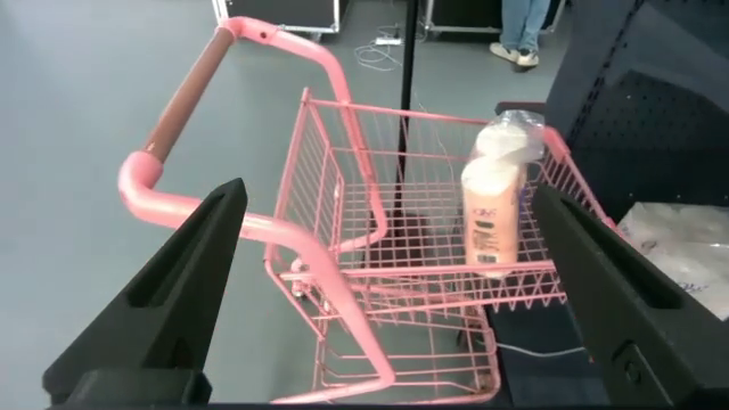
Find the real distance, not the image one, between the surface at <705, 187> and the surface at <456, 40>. 206.9 cm
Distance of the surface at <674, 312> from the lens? 7.5 cm
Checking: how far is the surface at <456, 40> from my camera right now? 252.1 cm
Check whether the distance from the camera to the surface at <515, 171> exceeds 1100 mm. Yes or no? no
